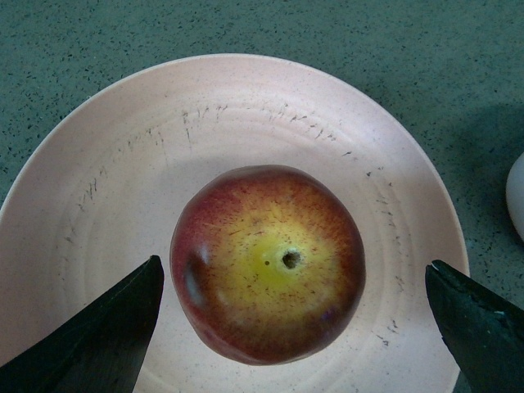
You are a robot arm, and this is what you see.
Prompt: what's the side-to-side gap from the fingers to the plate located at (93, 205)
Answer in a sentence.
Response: The lateral move that lines the hand up with the plate located at (93, 205) is 10.0 centimetres left.

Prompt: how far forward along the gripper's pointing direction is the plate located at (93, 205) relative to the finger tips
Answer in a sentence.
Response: Looking down the gripper's axis, the fingertips are behind the plate located at (93, 205) by 7.5 centimetres.

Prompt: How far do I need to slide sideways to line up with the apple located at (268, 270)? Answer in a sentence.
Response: With respect to the gripper tips, the lateral displacement of the apple located at (268, 270) is 0.7 centimetres left.

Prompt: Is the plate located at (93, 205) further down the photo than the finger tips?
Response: No.

